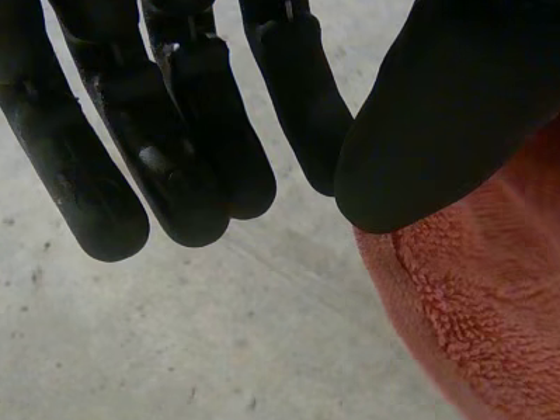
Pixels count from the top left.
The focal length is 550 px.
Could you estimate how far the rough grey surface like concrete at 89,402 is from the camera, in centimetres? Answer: 51.6 centimetres.
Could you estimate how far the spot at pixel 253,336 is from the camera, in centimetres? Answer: 54.2 centimetres.
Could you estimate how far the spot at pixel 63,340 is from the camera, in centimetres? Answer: 55.2 centimetres.
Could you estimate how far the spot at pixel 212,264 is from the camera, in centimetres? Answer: 58.8 centimetres.
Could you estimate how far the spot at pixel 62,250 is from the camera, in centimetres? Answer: 60.9 centimetres.
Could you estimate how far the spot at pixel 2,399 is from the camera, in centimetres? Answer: 52.4 centimetres.
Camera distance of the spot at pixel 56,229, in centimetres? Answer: 62.4 centimetres.
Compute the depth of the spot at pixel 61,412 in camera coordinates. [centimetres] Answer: 51.3 centimetres.
